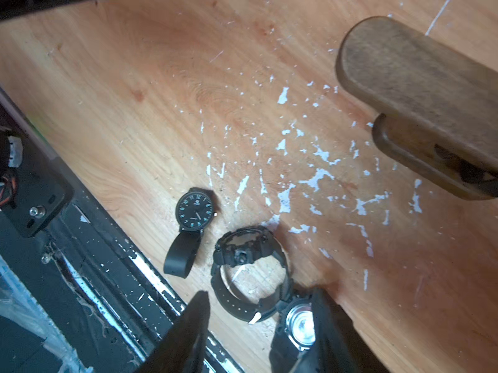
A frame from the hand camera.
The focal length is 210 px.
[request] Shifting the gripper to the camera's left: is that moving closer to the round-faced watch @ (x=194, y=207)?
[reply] Yes
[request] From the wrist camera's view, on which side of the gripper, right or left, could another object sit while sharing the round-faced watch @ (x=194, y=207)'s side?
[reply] Left
